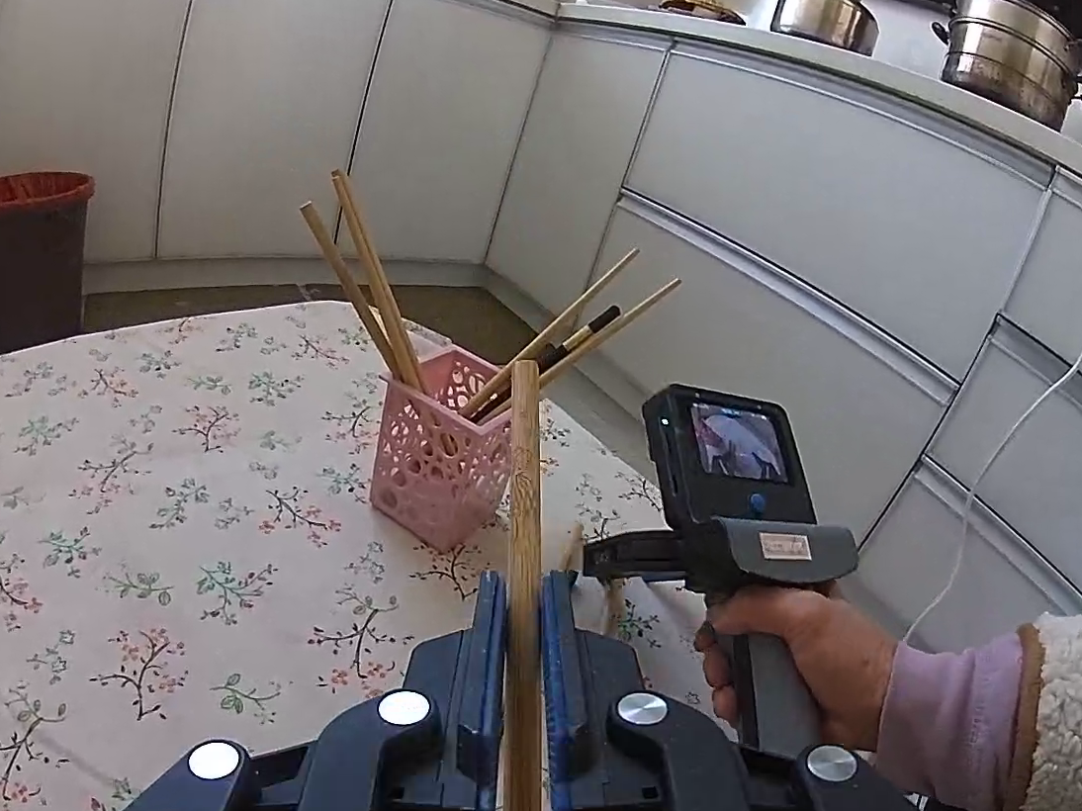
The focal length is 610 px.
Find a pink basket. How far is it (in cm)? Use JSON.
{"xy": [441, 470], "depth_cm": 35.5}
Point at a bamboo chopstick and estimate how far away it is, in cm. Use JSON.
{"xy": [315, 225], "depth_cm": 29.0}
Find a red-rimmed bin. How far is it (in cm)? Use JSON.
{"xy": [24, 225], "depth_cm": 61.3}
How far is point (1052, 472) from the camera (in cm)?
53.9
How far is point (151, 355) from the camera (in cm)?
44.8
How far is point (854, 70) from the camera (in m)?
0.655
